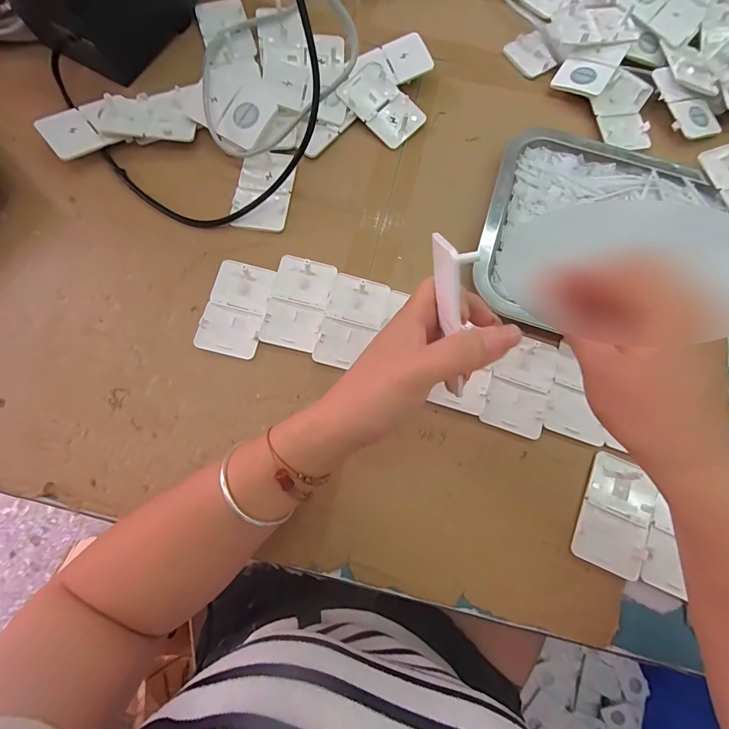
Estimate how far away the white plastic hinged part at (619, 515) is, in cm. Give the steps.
Edges: (631, 462), (602, 569)
Real size ~ 8.8 cm
Size in the image = sqrt((631 - 602)**2 + (569 - 462)**2) = 111 px
Focal length ~ 380 px
Distance = focal length * real size / size in the image = 380 * 8.8 / 111 = 30.1 cm
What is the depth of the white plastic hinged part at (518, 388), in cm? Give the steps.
Edges: (531, 339), (508, 431)
Real size ~ 8.3 cm
Size in the image = sqrt((531 - 508)**2 + (431 - 339)**2) = 95 px
Distance = focal length * real size / size in the image = 380 * 8.3 / 95 = 33.2 cm
